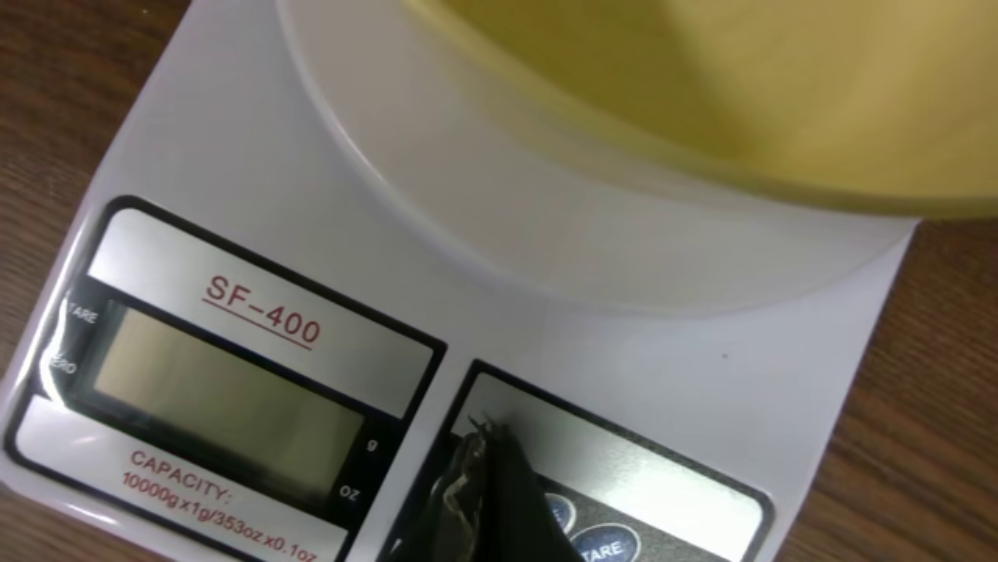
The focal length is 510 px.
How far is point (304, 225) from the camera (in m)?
0.096
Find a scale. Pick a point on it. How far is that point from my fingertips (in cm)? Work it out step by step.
Where the fingertips would meet: pixel (494, 461), depth ≈ 9.5 cm
Scale: pixel (303, 306), depth ≈ 9.6 cm
Forward = object depth − fingertip depth = 9.6 − 9.5 = 0.1 cm
Right of the fingertips ≈ -3.6 cm
Down from the fingertips ≈ -2.9 cm
Straight-line distance = √(forward² + right² + down²) = √(0.1² + (-3.6)² + (-2.9)²) = 4.6 cm
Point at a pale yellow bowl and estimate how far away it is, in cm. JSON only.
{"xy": [813, 100], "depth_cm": 8.7}
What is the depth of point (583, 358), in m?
0.099
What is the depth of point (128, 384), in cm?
9.6
